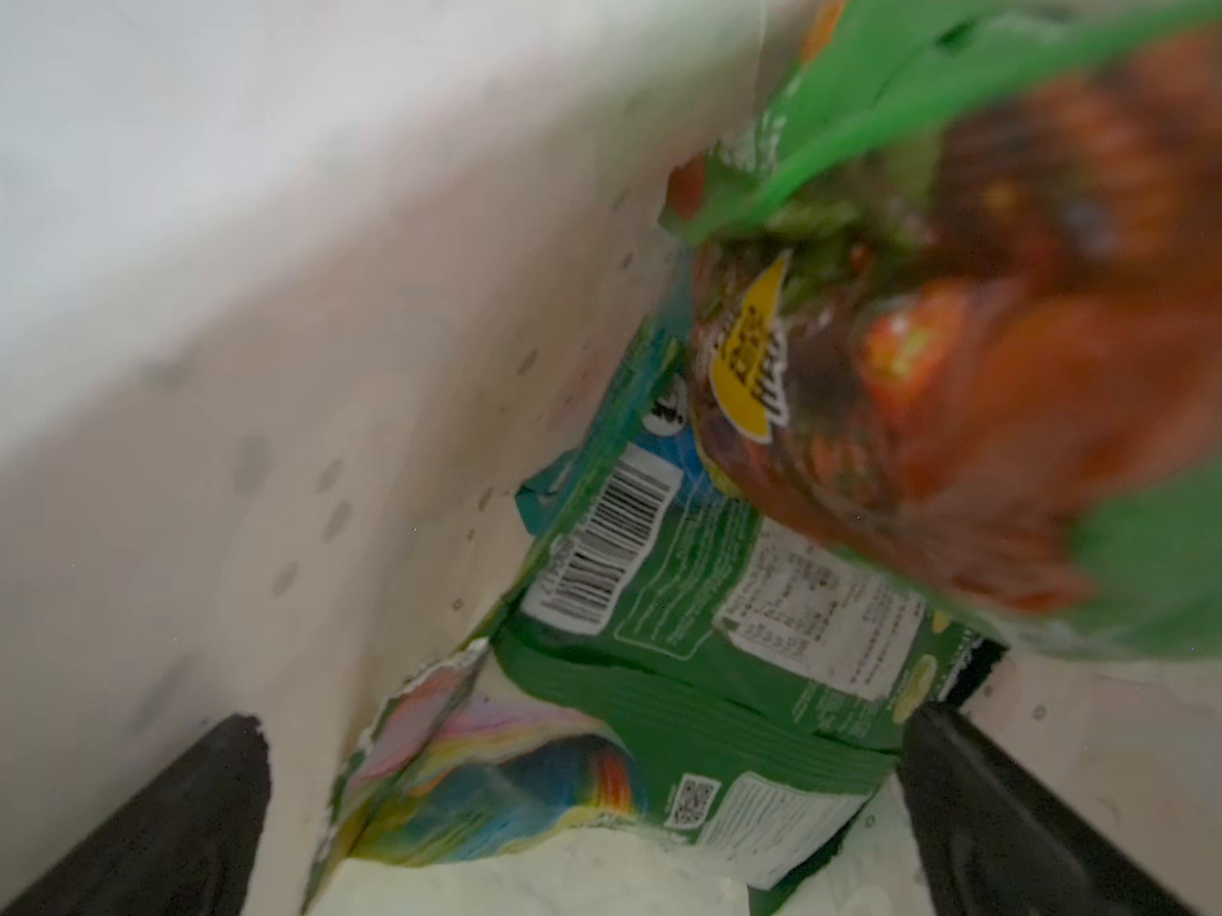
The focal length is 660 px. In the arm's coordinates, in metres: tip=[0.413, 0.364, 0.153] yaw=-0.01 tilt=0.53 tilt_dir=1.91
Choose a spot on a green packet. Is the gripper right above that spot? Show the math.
Green packet: at (685, 687)
Where the gripper would land: (612, 641)
Gap right in the image ≈ 0.014 m
Gap up in the image ≈ -0.013 m
Image right, in the arm's axes = (cos(yaw), sin(yaw)) = (cos(-0.01), sin(-0.01)) = (1.000, -0.010)
Image up, in the arm's axes = (-sin(yaw), cos(yaw)) = (0.010, 1.000)
Move = gap right * image right + gap up * image up = 0.014 * (1.000, -0.010) + (-0.013) * (0.010, 1.000) = (0.014, -0.013) m
New position = tip + move = (0.413, 0.364) + (0.014, -0.013) = (0.427, 0.351) m
Length of the move = sqrt(0.014^2 + (-0.013)^2) = 0.019 m
Lined up (within 0.02 m)? 0.019 < 0.02, so yes
